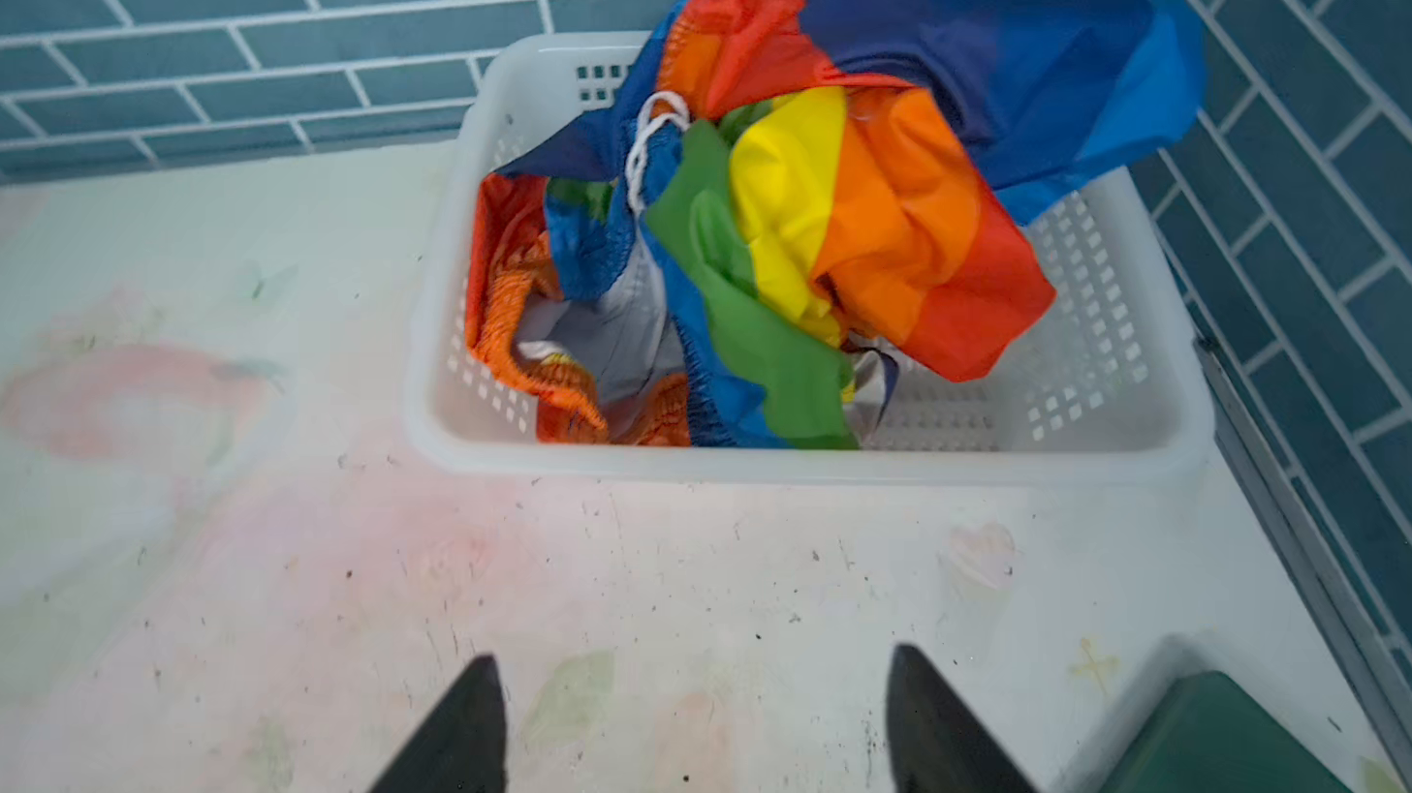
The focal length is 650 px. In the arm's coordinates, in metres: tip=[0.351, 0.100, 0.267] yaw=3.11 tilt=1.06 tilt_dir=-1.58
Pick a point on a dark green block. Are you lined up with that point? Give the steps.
Dark green block: at (1220, 779)
Where the gripper would land if it went straight down: (703, 743)
Offset right in the picture ≈ 0.225 m
Offset up in the picture ≈ -0.016 m
Picture right, in the arm's axes = (cos(yaw), sin(yaw)) = (cos(3.11), sin(3.11)) = (-1.000, 0.032)
Picture up, in the arm's axes = (-sin(yaw), cos(yaw)) = (-0.032, -1.000)
Move = offset right * picture right + offset up * picture up = 0.225 * (-1.000, 0.032) + (-0.016) * (-0.032, -1.000) = (-0.224, 0.023) m
New position = tip + move = (0.351, 0.100) + (-0.224, 0.023) = (0.127, 0.123) m
Distance to move = sqrt((-0.224)^2 + 0.023^2) = 0.225 m
Lined up (within 0.02 m)? 0.225 >= 0.02, so no
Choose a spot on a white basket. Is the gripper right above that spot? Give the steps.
White basket: at (747, 462)
Where the gripper would land if it went straight down: (703, 743)
Offset right in the picture ≈ 0.022 m
Offset up in the picture ≈ 0.090 m
Picture right, in the arm's axes = (cos(yaw), sin(yaw)) = (cos(3.11), sin(3.11)) = (-1.000, 0.032)
Picture up, in the arm's axes = (-sin(yaw), cos(yaw)) = (-0.032, -1.000)
Move = offset right * picture right + offset up * picture up = 0.022 * (-1.000, 0.032) + 0.090 * (-0.032, -1.000) = (-0.025, -0.089) m
New position = tip + move = (0.351, 0.100) + (-0.025, -0.089) = (0.326, 0.011) m
Distance to move = sqrt((-0.025)^2 + (-0.089)^2) = 0.092 m
Lined up (within 0.02 m)? 0.092 >= 0.02, so no
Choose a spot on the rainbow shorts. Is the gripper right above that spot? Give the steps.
Rainbow shorts: at (827, 203)
Where the gripper would land if it went straight down: (703, 743)
Offset right in the picture ≈ 0.056 m
Offset up in the picture ≈ 0.165 m
Picture right, in the arm's axes = (cos(yaw), sin(yaw)) = (cos(3.11), sin(3.11)) = (-1.000, 0.032)
Picture up, in the arm's axes = (-sin(yaw), cos(yaw)) = (-0.032, -1.000)
Move = offset right * picture right + offset up * picture up = 0.056 * (-1.000, 0.032) + 0.165 * (-0.032, -1.000) = (-0.061, -0.163) m
New position = tip + move = (0.351, 0.100) + (-0.061, -0.163) = (0.290, -0.063) m
Distance to move = sqrt((-0.061)^2 + (-0.163)^2) = 0.174 m
Lined up (within 0.02 m)? 0.174 >= 0.02, so no
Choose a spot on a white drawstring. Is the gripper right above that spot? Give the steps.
White drawstring: at (637, 177)
Where the gripper would land if it went straight down: (703, 743)
Offset right in the picture ≈ -0.029 m
Offset up in the picture ≈ 0.248 m
Picture right, in the arm's axes = (cos(yaw), sin(yaw)) = (cos(3.11), sin(3.11)) = (-1.000, 0.032)
Picture up, in the arm's axes = (-sin(yaw), cos(yaw)) = (-0.032, -1.000)
Move = offset right * picture right + offset up * picture up = -0.029 * (-1.000, 0.032) + 0.248 * (-0.032, -1.000) = (0.021, -0.249) m
New position = tip + move = (0.351, 0.100) + (0.021, -0.249) = (0.372, -0.149) m
Distance to move = sqrt(0.021^2 + (-0.249)^2) = 0.250 m
Lined up (within 0.02 m)? 0.250 >= 0.02, so no
